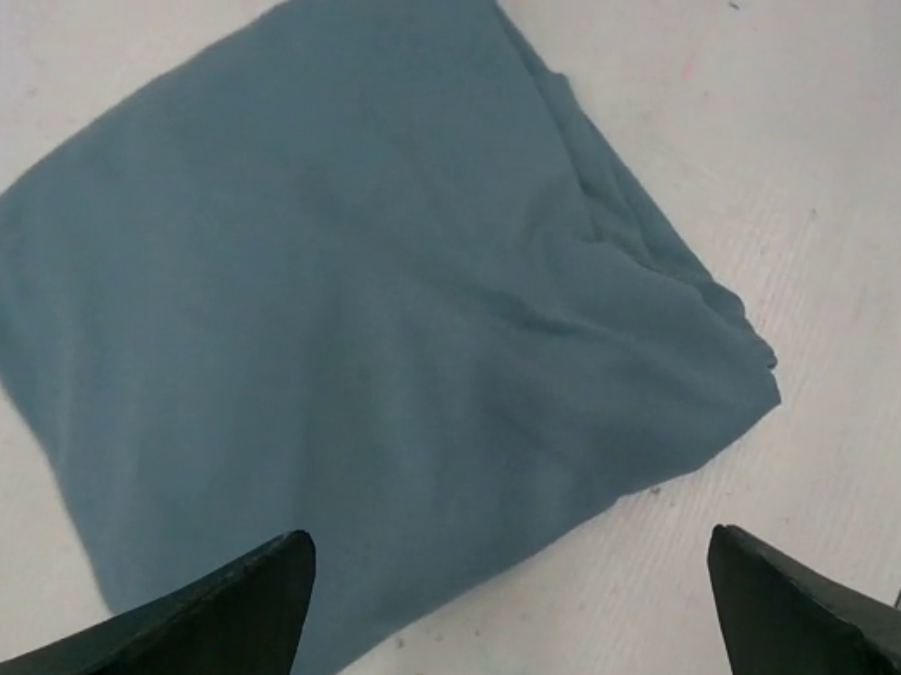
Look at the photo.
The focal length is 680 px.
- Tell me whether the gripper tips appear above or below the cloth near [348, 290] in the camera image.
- Below.
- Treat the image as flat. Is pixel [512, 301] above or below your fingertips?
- Above.
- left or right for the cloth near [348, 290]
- Left.
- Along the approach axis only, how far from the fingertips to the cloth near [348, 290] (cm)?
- 13.0 centimeters.
